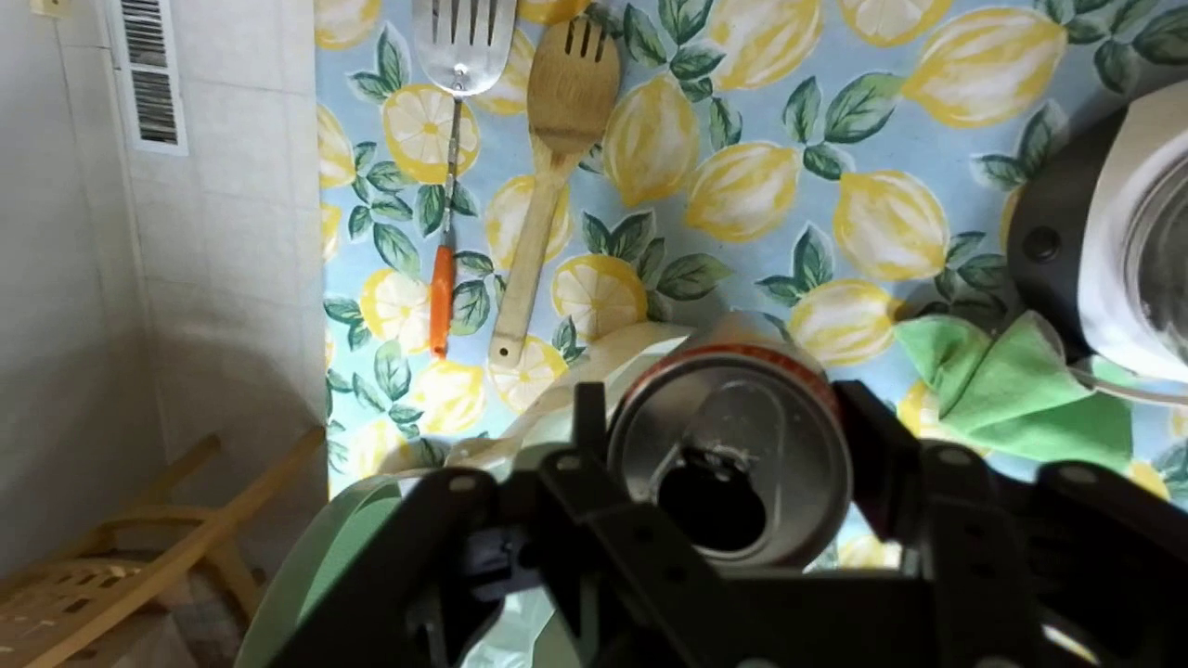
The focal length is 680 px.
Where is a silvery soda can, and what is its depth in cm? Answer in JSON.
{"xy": [728, 453], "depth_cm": 15.1}
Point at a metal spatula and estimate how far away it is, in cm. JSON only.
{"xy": [464, 29], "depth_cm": 47.7}
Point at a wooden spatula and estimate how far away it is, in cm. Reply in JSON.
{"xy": [575, 63], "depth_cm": 47.6}
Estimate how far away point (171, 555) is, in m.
1.278
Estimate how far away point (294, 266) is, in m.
1.526
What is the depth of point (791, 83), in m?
0.459
